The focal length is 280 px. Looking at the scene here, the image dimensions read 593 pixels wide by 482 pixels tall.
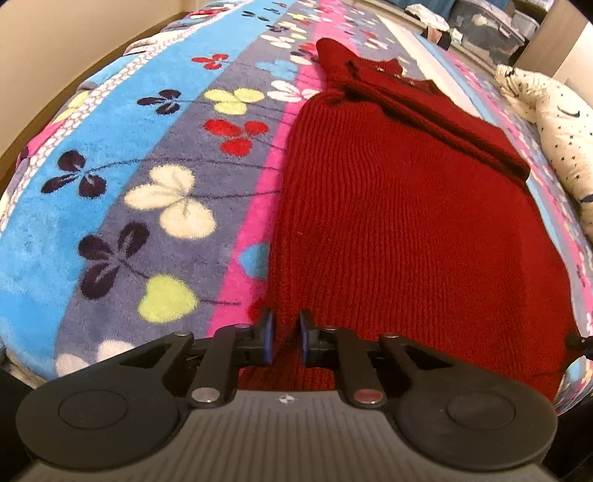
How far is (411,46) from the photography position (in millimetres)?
780

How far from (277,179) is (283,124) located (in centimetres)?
8.5

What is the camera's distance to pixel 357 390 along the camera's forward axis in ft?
0.20

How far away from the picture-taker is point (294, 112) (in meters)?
0.29

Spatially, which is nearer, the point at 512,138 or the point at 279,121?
the point at 279,121

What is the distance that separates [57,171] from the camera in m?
0.18

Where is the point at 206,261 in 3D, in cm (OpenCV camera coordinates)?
(-5.5, 0.8, 17.8)

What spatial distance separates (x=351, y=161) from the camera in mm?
239

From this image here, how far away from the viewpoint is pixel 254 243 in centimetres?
19.5

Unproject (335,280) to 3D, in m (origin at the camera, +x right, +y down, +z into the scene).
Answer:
(0.031, 0.020, 0.178)

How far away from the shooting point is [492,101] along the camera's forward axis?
836mm

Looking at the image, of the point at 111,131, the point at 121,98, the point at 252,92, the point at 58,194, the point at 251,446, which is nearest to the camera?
the point at 251,446

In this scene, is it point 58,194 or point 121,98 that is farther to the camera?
point 121,98

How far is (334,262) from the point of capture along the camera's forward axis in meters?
0.18

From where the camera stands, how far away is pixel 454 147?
0.32 metres

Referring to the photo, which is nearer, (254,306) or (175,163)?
(254,306)

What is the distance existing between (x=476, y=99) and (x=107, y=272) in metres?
1.09

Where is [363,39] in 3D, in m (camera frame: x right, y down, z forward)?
(0.213, -0.598, 0.600)

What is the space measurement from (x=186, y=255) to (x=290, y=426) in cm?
14.7

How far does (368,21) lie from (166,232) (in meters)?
1.21

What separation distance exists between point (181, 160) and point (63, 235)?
0.12 metres

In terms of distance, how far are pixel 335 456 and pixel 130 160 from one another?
242mm

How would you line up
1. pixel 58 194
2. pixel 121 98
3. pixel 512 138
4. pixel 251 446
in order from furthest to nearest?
pixel 512 138, pixel 121 98, pixel 58 194, pixel 251 446
